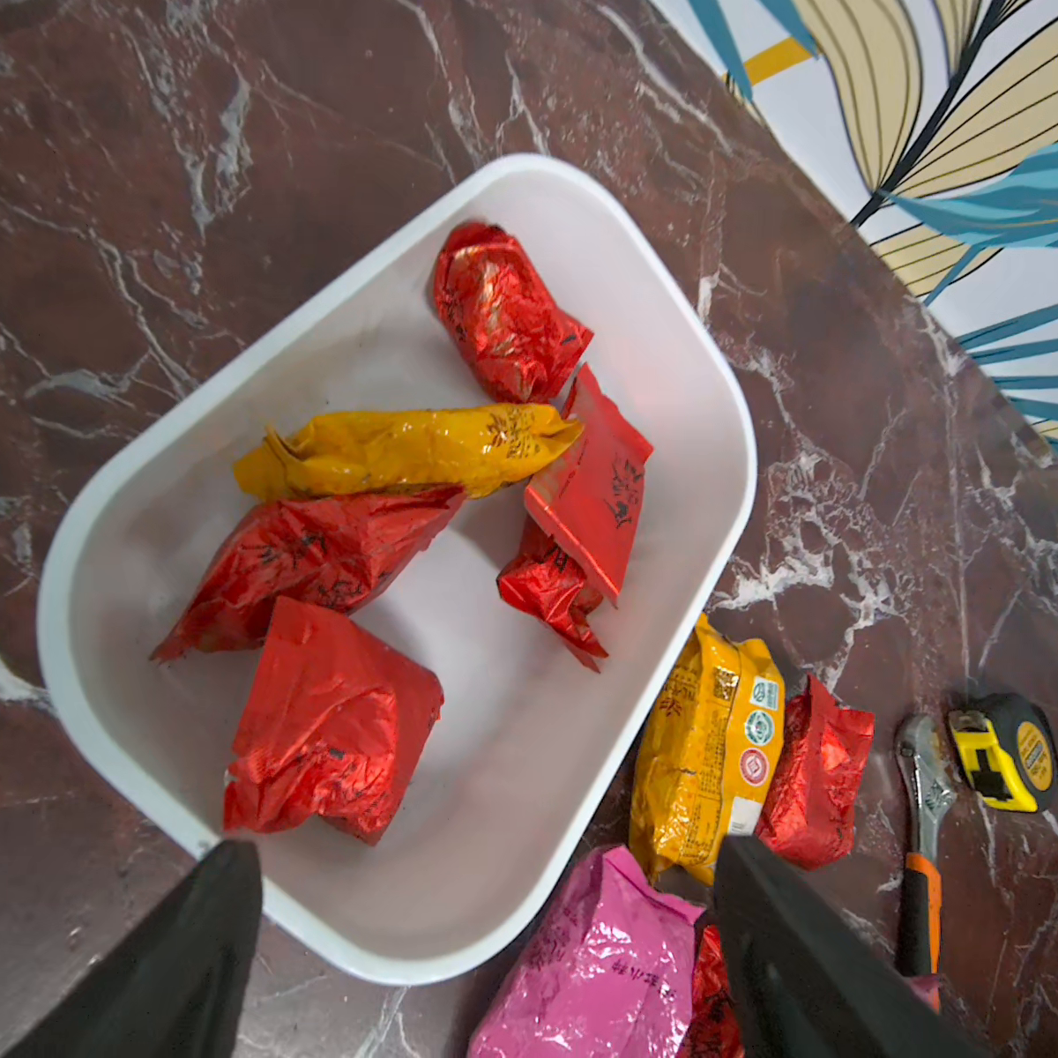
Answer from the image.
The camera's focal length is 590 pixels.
In reality, the orange-yellow foil sachet at pixel column 479, row 450 is 0.9 in wide.
From one end to the other, the orange-yellow foil sachet at pixel column 479, row 450 is roughly 4.5 in.
From the red foil sachet at pixel column 519, row 339 to the orange-yellow foil sachet at pixel column 479, row 450 it is 3.3 in.
The pink bag at pixel column 596, row 994 and the red bag at pixel column 331, row 548 sit about 6.9 in from each other.
Between the orange-yellow foil sachet at pixel column 479, row 450 and the red foil sachet at pixel column 519, row 339, the one closer to the camera is the orange-yellow foil sachet.
